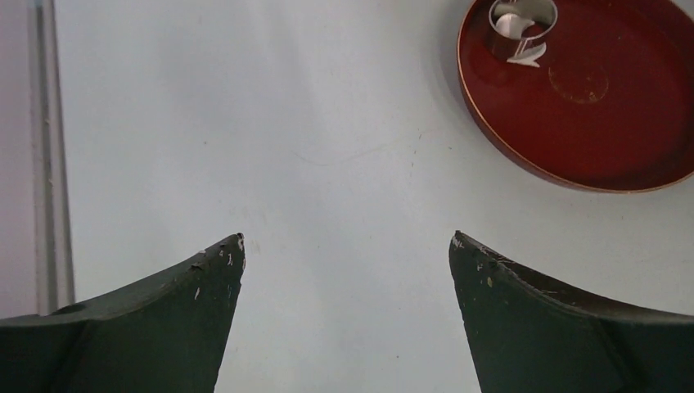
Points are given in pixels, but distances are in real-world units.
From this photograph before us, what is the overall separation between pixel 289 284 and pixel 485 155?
245mm

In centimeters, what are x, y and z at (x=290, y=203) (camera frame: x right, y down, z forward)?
(-6.0, 0.7, 35.8)

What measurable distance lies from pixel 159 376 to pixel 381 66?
0.392 m

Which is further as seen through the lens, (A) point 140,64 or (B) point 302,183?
(A) point 140,64

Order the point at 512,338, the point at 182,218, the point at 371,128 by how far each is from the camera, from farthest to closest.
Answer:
the point at 371,128 > the point at 182,218 > the point at 512,338

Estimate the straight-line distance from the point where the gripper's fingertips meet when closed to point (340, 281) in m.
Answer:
0.196

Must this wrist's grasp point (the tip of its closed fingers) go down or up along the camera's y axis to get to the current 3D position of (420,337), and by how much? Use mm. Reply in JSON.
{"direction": "down", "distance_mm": 110}

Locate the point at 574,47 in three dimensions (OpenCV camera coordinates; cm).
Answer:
(27.3, -18.2, 42.4)

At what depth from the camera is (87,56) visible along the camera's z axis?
16.12 inches

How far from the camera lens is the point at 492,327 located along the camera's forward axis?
0.103 meters

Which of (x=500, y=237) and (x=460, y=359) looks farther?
(x=500, y=237)

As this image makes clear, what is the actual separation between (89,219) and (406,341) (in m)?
0.331

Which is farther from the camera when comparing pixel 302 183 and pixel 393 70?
pixel 393 70

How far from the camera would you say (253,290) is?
1.086 ft

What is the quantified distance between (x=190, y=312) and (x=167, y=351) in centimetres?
1.3

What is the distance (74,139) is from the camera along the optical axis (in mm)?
375

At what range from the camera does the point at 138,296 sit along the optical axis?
8.1 cm

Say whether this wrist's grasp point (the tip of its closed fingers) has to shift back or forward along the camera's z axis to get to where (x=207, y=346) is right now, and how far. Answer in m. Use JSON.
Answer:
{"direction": "back", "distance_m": 0.039}

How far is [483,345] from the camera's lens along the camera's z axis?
0.365 ft

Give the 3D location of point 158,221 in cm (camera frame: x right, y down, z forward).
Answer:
(-19.1, 2.5, 34.9)

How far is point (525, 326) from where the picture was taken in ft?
0.276

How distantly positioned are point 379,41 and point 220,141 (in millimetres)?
221

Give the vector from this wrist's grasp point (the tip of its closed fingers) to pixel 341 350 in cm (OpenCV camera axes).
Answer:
(-0.6, 11.9, 16.7)

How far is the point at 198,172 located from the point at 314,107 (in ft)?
0.467

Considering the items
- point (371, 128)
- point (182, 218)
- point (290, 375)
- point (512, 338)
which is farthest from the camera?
point (371, 128)

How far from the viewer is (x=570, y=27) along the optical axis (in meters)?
0.434

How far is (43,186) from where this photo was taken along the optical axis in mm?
364
